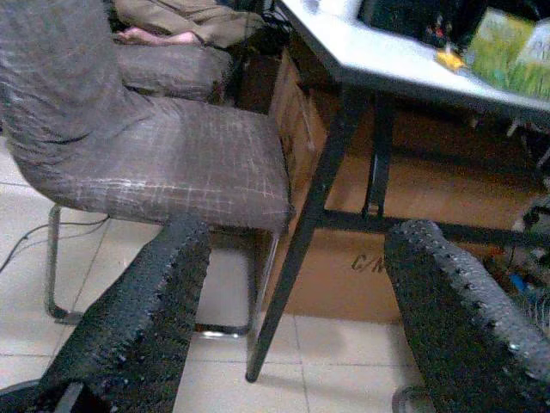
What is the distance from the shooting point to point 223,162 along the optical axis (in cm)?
67.6

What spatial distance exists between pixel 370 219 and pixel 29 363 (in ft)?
2.479

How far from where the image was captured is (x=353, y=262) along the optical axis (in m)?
0.807

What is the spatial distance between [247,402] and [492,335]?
834 millimetres

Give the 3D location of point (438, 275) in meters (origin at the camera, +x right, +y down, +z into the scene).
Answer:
(0.034, 0.016, 0.073)

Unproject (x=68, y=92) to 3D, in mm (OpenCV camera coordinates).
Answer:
(-358, -188, 589)

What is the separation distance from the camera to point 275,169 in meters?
0.698

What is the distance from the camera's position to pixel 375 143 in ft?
1.744

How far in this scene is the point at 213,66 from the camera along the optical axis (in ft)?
3.560

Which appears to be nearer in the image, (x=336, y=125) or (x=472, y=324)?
(x=472, y=324)

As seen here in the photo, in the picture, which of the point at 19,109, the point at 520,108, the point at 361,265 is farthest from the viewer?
the point at 361,265

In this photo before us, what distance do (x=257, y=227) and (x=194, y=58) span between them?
72.1 centimetres

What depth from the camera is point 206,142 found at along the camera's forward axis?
0.730 m

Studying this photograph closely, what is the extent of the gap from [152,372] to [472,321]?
58mm

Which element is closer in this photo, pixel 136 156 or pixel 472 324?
pixel 472 324

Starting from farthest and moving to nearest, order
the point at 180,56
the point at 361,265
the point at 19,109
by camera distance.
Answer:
1. the point at 180,56
2. the point at 361,265
3. the point at 19,109

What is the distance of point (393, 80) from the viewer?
35.8 centimetres

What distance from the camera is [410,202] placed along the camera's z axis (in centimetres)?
69.1

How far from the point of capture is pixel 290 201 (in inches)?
25.75

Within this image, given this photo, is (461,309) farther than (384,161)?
No

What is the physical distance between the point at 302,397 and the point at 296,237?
47.5cm

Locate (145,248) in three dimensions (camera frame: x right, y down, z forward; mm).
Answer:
(-31, 11, 81)

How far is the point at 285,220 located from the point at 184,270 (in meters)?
0.561
